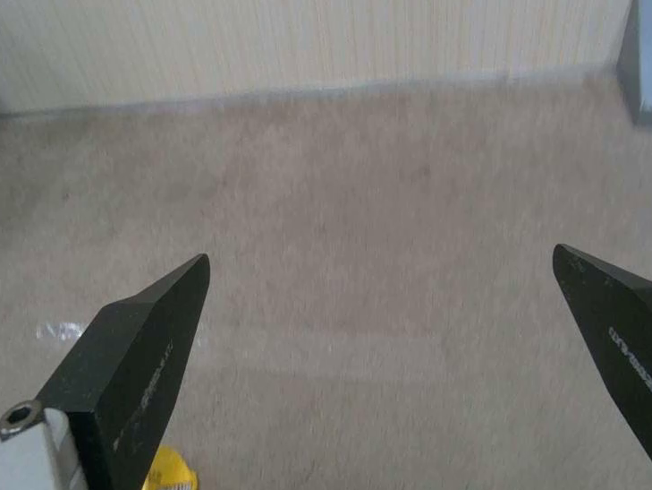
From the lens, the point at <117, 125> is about 83.8 cm away.
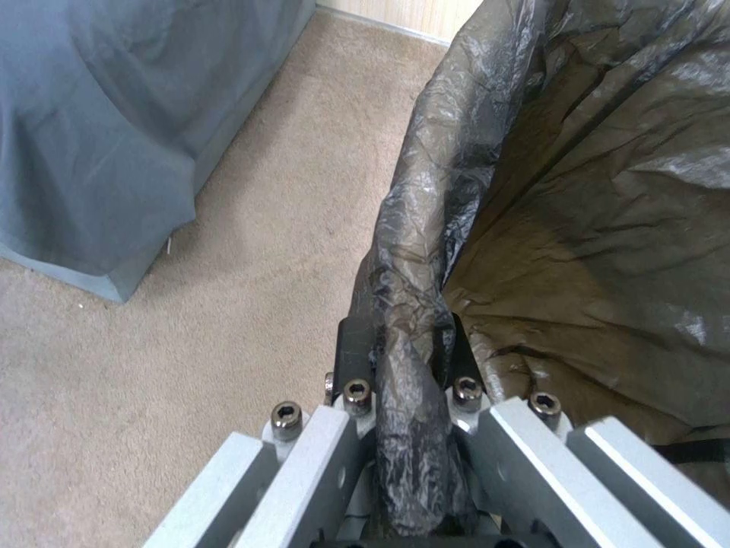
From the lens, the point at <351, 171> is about 71.4 cm away.
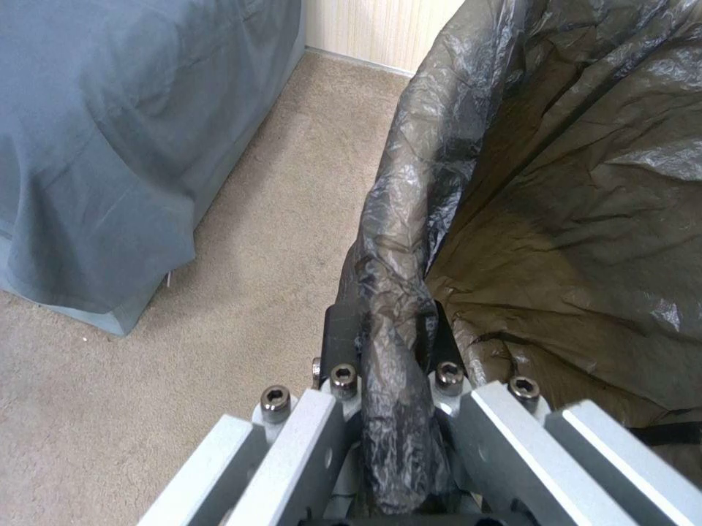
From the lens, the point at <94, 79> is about 36.4 cm away.
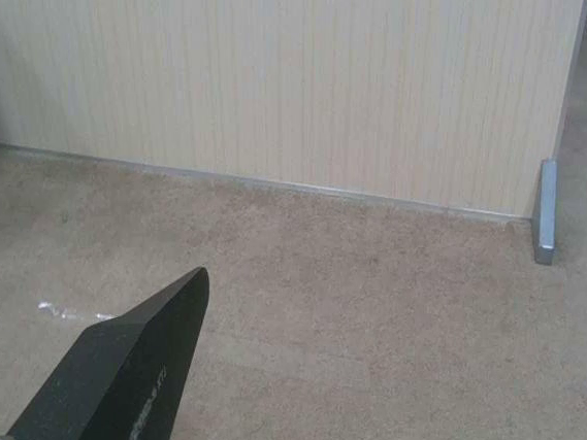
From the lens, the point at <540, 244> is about 92.1 cm away.
